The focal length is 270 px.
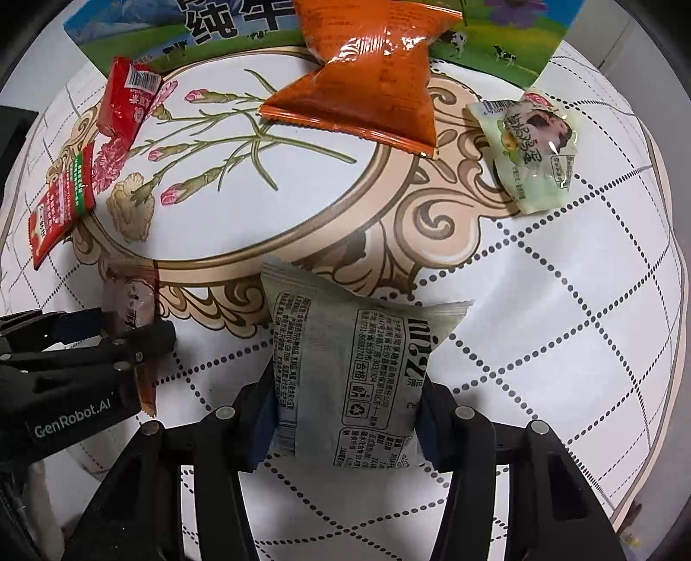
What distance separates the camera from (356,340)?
0.292ft

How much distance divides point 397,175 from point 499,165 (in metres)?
0.05

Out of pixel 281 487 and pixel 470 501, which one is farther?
pixel 281 487

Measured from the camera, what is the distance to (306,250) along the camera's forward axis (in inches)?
4.04

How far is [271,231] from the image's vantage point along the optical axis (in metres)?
0.10

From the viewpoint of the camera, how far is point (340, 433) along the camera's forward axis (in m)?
0.09

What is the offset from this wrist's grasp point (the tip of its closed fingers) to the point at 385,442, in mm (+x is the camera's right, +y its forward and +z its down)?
(14, -39, 21)

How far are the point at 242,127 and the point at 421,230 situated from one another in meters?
0.10

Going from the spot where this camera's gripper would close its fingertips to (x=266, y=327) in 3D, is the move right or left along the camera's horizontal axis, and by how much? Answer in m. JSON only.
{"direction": "left", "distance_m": 0.034}

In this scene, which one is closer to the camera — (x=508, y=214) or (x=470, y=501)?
(x=470, y=501)

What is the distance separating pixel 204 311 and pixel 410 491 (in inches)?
5.27

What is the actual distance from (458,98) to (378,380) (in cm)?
13.9

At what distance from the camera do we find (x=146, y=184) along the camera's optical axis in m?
0.11

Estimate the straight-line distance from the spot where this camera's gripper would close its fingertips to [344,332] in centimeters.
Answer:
4.5

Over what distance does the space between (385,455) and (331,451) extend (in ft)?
0.07

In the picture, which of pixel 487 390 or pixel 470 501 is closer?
pixel 470 501

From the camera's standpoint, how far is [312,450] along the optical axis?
93 mm

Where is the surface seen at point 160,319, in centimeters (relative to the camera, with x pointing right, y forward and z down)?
(-9.5, 11.3, 1.4)

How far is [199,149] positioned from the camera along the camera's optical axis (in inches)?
4.13

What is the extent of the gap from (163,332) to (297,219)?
0.271 ft

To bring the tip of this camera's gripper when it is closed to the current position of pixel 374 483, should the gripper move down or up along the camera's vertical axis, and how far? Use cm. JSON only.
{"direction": "down", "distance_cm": 5.8}

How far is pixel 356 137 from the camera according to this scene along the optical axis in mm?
104

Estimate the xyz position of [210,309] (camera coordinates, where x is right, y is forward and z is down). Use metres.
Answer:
(-0.060, 0.108, 0.008)

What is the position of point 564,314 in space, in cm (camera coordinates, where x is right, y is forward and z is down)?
(10.3, 9.4, 1.1)

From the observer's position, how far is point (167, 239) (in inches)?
4.24
